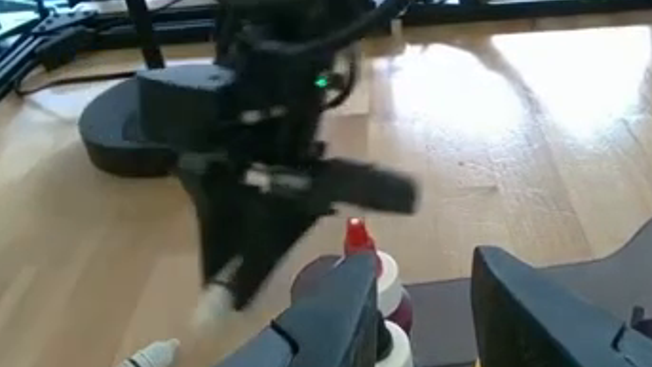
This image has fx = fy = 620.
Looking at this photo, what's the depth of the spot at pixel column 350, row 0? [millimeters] 274
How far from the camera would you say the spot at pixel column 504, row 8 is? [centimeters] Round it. 69
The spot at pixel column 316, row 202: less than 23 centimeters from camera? Nope.
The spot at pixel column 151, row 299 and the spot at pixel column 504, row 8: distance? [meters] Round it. 0.51
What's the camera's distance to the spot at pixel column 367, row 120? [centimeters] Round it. 55
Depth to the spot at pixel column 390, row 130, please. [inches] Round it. 21
